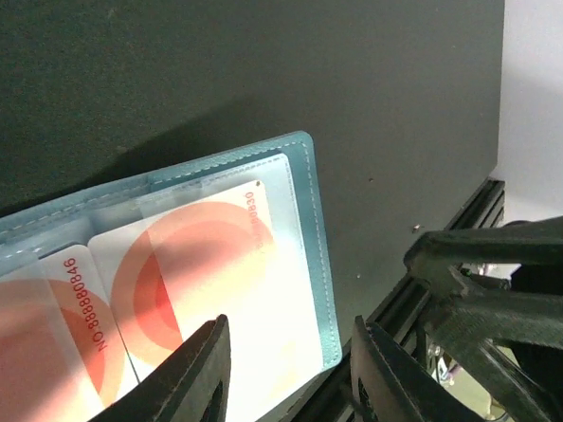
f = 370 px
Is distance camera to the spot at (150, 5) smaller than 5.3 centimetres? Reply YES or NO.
NO

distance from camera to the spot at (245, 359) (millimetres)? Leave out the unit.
135

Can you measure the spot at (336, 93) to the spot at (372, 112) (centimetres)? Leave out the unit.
4.3

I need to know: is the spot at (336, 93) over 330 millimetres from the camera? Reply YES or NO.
NO

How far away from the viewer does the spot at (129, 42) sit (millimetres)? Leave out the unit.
107

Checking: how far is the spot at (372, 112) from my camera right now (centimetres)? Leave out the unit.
22.7

